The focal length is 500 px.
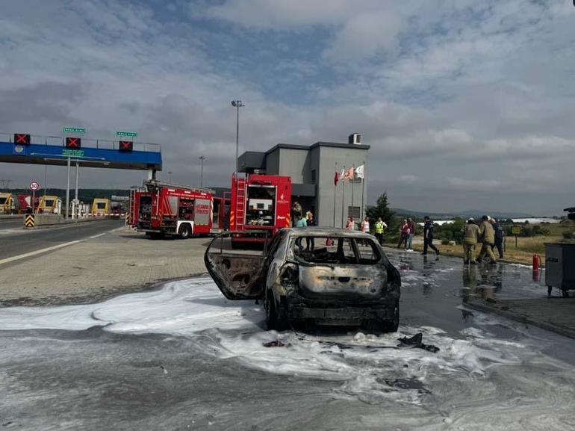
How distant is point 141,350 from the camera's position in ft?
18.2

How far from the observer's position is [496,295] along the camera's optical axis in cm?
1025

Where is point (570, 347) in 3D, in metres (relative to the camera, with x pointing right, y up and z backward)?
(3.45, -1.61, -6.03)

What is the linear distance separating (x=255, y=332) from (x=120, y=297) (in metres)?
3.58

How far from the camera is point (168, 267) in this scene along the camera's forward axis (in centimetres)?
1391

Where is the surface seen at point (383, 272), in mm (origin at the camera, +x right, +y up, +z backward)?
(1238, -732, -6387)

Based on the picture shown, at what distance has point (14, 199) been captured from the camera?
7094 centimetres

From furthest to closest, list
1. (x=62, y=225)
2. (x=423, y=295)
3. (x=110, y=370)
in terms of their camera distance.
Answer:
(x=62, y=225), (x=423, y=295), (x=110, y=370)

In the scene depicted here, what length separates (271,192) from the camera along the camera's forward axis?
2045 cm

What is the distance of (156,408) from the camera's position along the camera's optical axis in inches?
152

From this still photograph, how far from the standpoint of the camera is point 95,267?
43.9 ft

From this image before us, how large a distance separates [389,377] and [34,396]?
3139 millimetres

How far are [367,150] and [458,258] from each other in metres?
20.4

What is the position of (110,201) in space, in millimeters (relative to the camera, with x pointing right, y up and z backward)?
(-24968, 2006, -70000)

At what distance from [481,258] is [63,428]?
54.0 feet

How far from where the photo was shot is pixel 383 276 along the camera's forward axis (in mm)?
6355

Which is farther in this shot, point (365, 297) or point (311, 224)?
point (311, 224)

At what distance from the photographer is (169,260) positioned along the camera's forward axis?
630 inches

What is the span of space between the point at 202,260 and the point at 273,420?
1275cm

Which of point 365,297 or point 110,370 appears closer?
point 110,370

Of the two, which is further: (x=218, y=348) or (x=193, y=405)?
(x=218, y=348)

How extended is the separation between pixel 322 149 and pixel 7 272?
2797 centimetres

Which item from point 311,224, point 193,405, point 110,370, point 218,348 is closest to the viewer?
point 193,405
